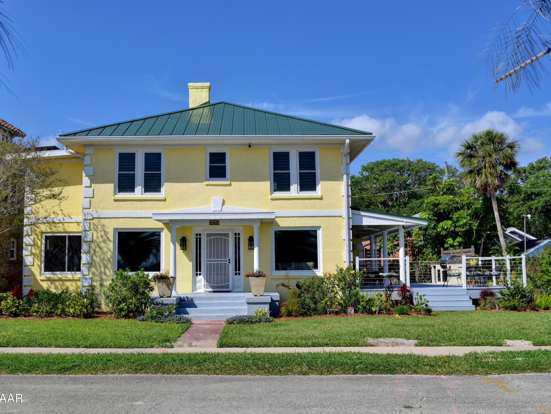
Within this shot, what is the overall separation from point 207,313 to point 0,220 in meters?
8.13

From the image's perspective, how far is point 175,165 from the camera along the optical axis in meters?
16.5

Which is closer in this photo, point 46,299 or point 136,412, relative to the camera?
point 136,412

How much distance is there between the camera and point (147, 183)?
16474mm

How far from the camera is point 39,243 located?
649 inches

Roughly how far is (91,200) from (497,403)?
539 inches

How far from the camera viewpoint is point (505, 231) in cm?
3924

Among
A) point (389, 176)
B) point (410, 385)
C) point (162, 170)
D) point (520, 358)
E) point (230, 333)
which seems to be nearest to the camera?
point (410, 385)

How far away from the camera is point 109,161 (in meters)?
16.3

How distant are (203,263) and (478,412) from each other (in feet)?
38.3

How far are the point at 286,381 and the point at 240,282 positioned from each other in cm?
932

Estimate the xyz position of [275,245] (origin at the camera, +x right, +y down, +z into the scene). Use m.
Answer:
(-0.01, 1.30, 16.43)

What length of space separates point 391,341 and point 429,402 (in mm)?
4281

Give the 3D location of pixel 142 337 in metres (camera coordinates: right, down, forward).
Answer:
(-3.00, 2.94, 10.72)

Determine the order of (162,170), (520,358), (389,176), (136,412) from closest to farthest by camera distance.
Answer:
(136,412)
(520,358)
(162,170)
(389,176)

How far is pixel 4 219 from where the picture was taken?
15888 mm

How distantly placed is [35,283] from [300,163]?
32.8 ft

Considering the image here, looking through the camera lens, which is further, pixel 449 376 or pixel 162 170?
pixel 162 170

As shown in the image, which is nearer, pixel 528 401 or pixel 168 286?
pixel 528 401

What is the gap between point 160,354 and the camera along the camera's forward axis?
893cm

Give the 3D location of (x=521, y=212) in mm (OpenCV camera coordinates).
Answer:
(22958, 549, 45637)

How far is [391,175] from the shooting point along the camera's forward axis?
170ft

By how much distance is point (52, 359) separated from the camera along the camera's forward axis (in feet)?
27.8
